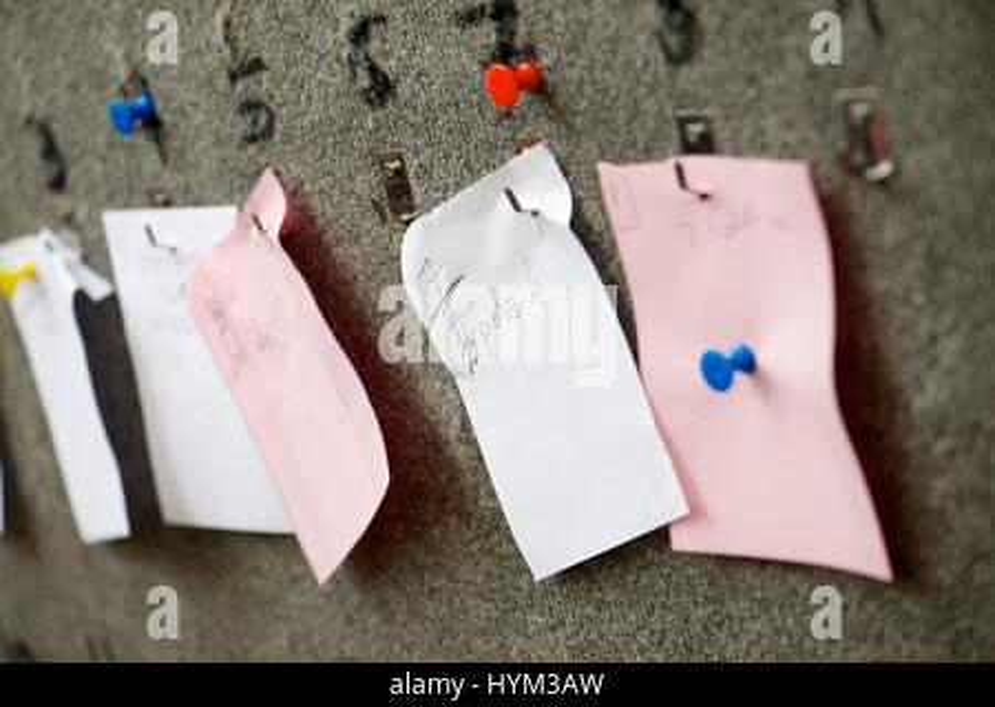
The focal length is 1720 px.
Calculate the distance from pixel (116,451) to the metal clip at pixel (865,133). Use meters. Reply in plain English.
The metal clip at pixel (865,133) lies at a distance from pixel (116,451) of about 0.31 m.
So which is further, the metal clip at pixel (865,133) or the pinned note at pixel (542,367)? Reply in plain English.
Of the two, the metal clip at pixel (865,133) and the pinned note at pixel (542,367), the farther is the pinned note.
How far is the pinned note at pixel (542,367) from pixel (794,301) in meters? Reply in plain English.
From the pinned note at pixel (542,367) to pixel (794,301) it is 0.08 m.
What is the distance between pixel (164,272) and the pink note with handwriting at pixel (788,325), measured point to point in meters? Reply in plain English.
As the crow flies, pixel (164,272) to the pink note with handwriting at pixel (788,325) is 0.22 m.
